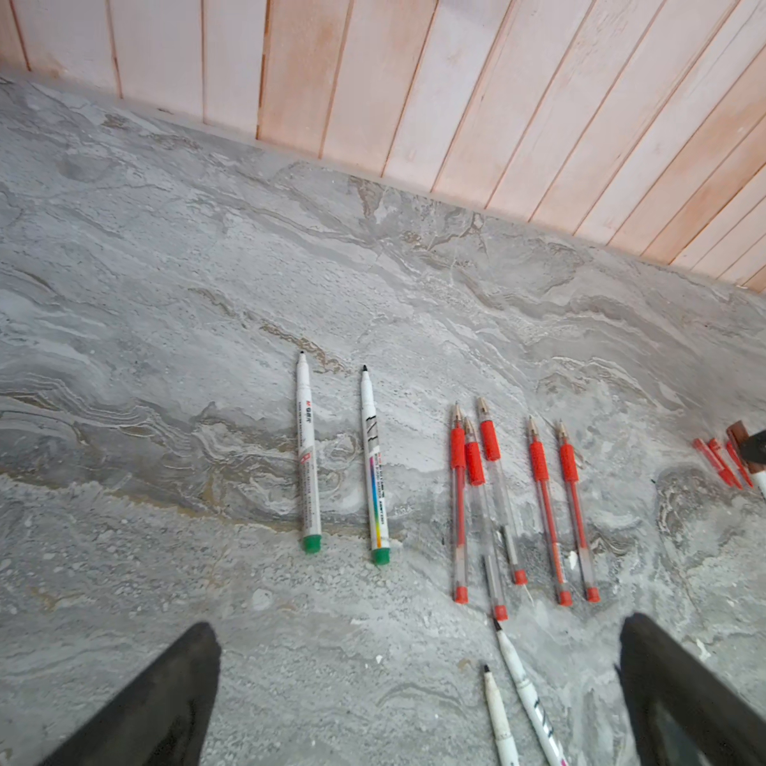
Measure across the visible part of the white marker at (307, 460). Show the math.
Actual size ≈ 12.9 cm
Endpoints: (302, 351), (312, 553)
Apparent size = √((312 − 302)² + (553 − 351)²) = 202 px
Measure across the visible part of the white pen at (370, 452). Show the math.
Actual size ≈ 12.9 cm
Endpoints: (362, 370), (382, 563)
Apparent size = √((382 − 362)² + (563 − 370)²) = 194 px
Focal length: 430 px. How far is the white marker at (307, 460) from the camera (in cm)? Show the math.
Distance from the camera = focal length × actual size ÷ apparent size = 430 × 12.9 ÷ 202 = 27.5 cm
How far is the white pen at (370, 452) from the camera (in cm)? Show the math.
Distance from the camera = focal length × actual size ÷ apparent size = 430 × 12.9 ÷ 194 = 28.6 cm
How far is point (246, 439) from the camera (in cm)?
26.8
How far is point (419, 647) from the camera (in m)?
0.25
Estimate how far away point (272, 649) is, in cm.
22.0
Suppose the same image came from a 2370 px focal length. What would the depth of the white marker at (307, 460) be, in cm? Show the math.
Distance from the camera = focal length × actual size ÷ apparent size = 2370 × 12.9 ÷ 202 = 151.4 cm
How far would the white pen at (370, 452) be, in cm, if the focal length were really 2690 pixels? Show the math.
Distance from the camera = focal length × actual size ÷ apparent size = 2690 × 12.9 ÷ 194 = 178.9 cm
